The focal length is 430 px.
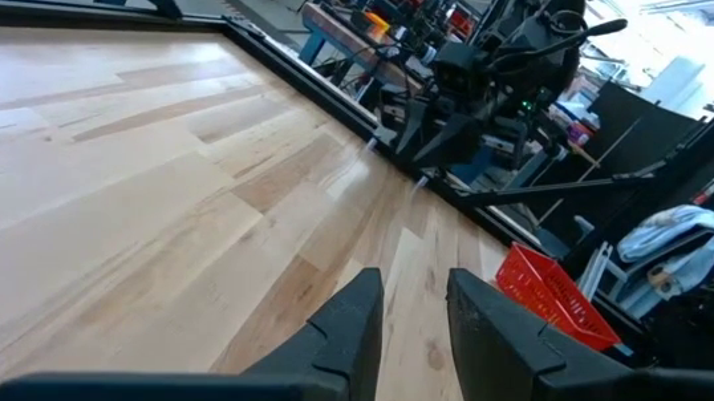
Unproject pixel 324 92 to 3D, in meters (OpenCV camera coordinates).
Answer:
(-0.056, -0.190, 0.768)

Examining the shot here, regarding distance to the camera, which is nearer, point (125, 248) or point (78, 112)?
point (125, 248)

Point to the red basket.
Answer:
(556, 299)

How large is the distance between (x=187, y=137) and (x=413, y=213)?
0.317 m

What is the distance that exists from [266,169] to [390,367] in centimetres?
24.2

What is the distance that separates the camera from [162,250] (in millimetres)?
293

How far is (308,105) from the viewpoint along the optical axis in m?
0.703

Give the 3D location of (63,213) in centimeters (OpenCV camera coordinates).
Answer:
(-18.0, 0.8, 27.2)

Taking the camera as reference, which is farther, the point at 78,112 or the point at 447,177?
the point at 447,177

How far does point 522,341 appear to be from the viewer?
6.6cm

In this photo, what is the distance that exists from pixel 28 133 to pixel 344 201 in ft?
0.974

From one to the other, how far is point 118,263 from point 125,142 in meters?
0.134

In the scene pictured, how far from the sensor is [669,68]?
4154 millimetres

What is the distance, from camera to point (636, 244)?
2.058 meters

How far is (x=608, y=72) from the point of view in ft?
14.220

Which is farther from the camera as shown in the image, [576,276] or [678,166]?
[576,276]

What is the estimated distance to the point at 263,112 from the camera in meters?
0.574

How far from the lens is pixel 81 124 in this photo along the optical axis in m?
0.346
